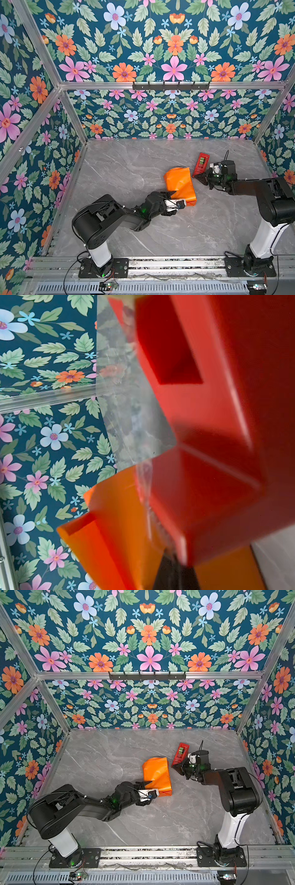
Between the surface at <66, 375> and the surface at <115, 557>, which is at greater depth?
surface at <66, 375>
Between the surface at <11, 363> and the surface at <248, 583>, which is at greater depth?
surface at <11, 363>
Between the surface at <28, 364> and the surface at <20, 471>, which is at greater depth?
surface at <20, 471>
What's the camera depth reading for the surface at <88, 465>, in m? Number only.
0.819
